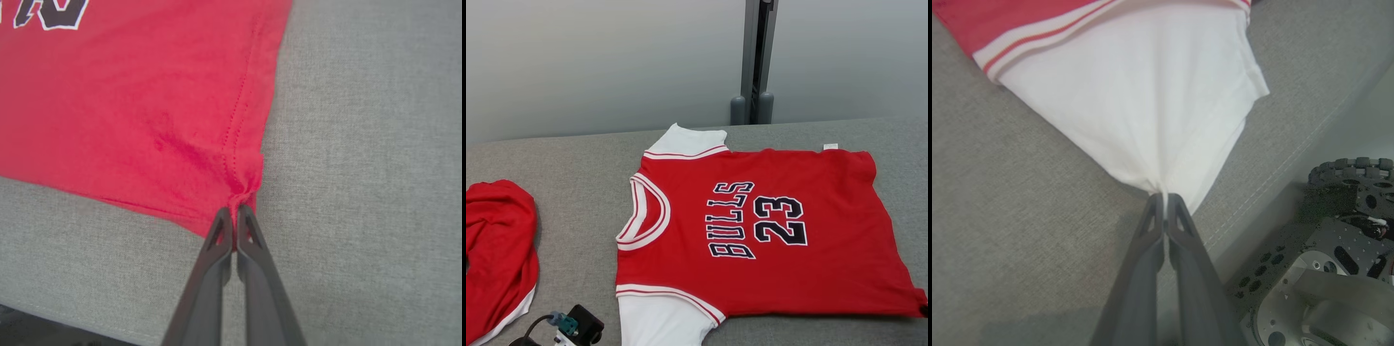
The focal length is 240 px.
**How far apart are the spot at pixel (1083, 128) and the spot at pixel (1068, 252) in real space, point to point? Answer in cm. Leave out the unit.**
6.5

**Estimate depth: the spot at pixel (948, 39). Answer in cm. Leave out the unit.**
13.0

**What's the camera's distance to the spot at pixel (1024, 238)? Answer in cm. Leave out the unit.**
11.8

**In three-dimensional space, how far apart are the spot at pixel (964, 320) and the spot at pixel (948, 39)? Answer in cm. Leave out the unit.**
14.6

